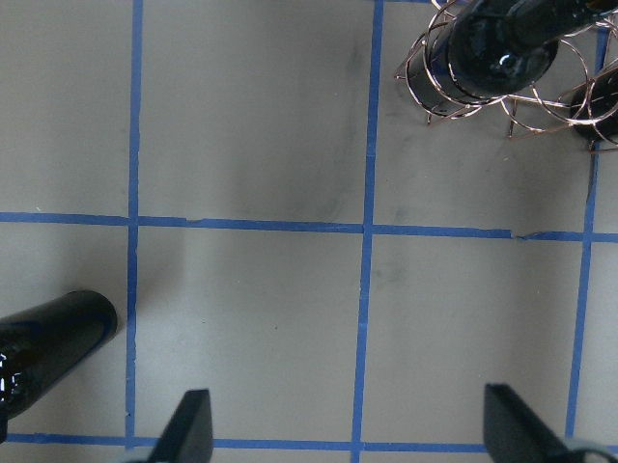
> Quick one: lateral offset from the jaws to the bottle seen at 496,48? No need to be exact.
Right: 4 inches.
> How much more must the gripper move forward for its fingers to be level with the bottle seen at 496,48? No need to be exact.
6 inches.
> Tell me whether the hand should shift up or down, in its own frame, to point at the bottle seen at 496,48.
Up.
